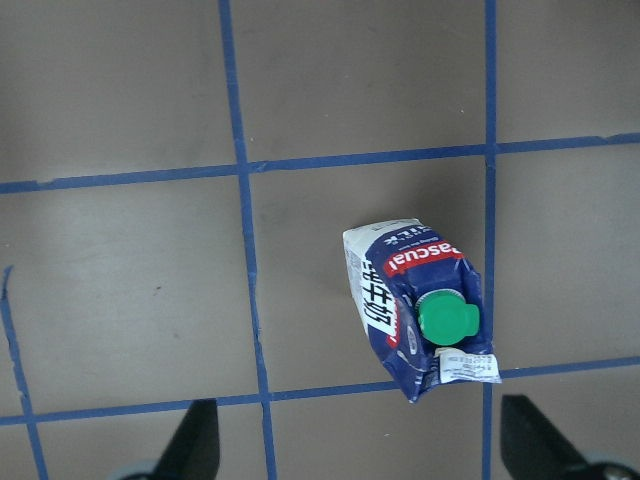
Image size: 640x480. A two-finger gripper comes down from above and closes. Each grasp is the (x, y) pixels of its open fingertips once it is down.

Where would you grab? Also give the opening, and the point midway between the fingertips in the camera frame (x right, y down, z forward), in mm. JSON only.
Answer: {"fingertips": [[359, 297], [497, 285]], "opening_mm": 90, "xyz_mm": [68, 33, 298]}

